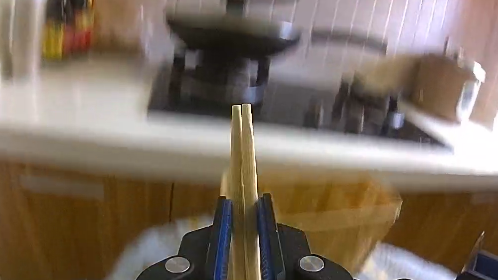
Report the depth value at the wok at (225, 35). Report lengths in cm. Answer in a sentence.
The distance from the camera to the wok at (225, 35) is 55.1 centimetres.
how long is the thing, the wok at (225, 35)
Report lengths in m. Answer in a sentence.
At its longest, the wok at (225, 35) measures roughly 0.267 metres.
